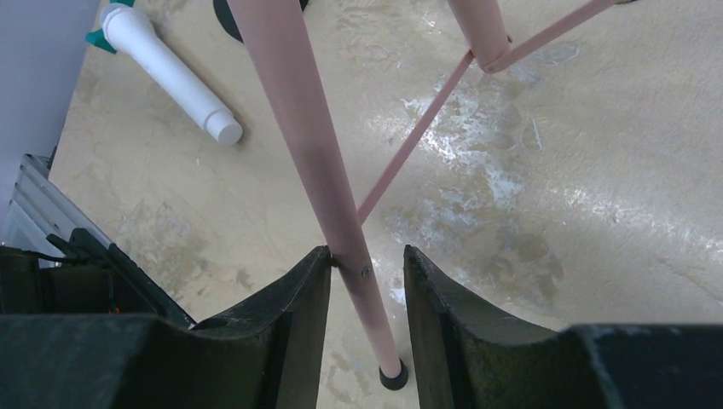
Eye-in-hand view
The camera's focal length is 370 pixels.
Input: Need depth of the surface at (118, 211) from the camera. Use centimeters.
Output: Roughly 44.1 centimeters
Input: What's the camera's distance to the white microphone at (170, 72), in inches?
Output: Roughly 14.1 inches
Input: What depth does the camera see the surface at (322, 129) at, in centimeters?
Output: Roughly 11.5 centimeters
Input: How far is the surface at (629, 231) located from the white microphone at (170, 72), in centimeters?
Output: Roughly 40.1 centimeters
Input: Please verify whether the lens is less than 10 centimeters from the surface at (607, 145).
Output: No
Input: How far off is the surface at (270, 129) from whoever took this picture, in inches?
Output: Roughly 13.3 inches
